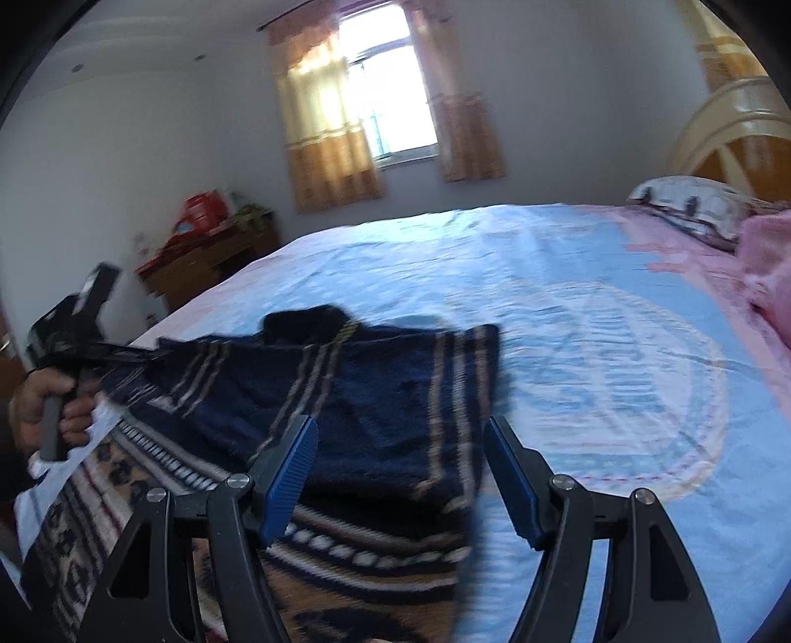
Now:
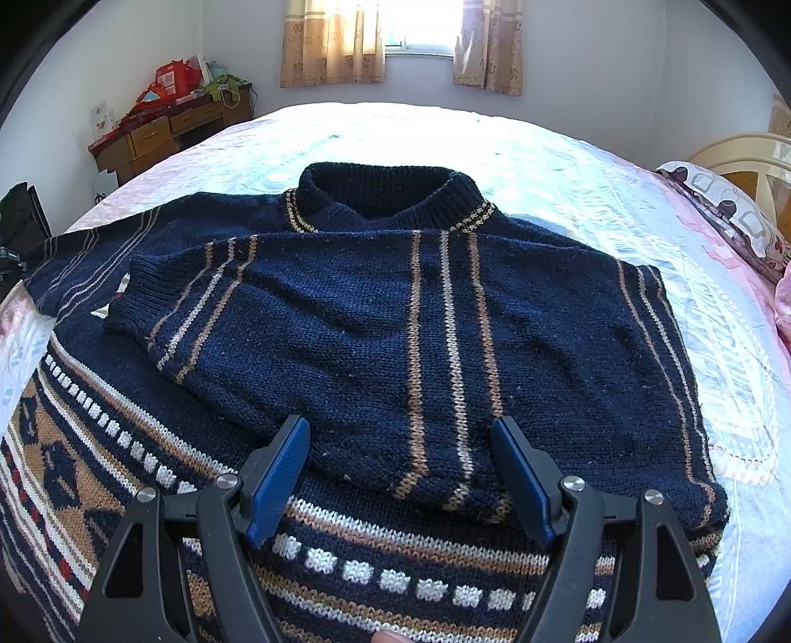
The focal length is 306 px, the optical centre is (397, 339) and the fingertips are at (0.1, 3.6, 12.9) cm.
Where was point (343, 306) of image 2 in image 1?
[259, 393]
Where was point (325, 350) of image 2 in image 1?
[249, 413]
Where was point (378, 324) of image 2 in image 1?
[271, 400]
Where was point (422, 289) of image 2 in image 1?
[300, 381]
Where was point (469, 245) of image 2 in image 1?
[332, 352]
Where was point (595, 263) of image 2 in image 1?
[413, 343]
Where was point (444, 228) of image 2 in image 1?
[327, 343]
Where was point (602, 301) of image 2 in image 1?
[407, 368]
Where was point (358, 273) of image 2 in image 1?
[273, 376]
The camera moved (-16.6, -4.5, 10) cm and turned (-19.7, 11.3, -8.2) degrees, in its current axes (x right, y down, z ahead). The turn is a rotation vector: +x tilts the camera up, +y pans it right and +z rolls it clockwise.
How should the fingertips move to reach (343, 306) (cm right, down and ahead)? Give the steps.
Match in image 1: (259, 393)
Lens distortion: too large to triangulate
Estimated depth ≈ 15.5 cm
Right of the camera = (x - centre x) · depth / focal length = (343 - 397) · 15.5 / 306 = -2.7 cm
Down from the camera = (y - centre y) · depth / focal length = (306 - 339) · 15.5 / 306 = -1.7 cm
From the fingertips = (right, down, depth) - fingertips = (-2.7, -1.7, 15.5) - (0.1, 3.6, 12.9) = (-2.8, -5.3, 2.6) cm
Would the fingertips close on that exact spot? no
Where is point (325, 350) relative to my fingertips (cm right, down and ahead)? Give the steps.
Match in image 1: (249, 413)
Lens distortion: too large to triangulate
Estimated depth ≈ 13.6 cm
Right of the camera = (x - centre x) · depth / focal length = (325 - 397) · 13.6 / 306 = -3.2 cm
Down from the camera = (y - centre y) · depth / focal length = (350 - 339) · 13.6 / 306 = 0.5 cm
From the fingertips = (right, down, depth) - fingertips = (-3.2, 0.5, 13.6) - (0.1, 3.6, 12.9) = (-3.3, -3.1, 0.7) cm
Would the fingertips close on that exact spot? no
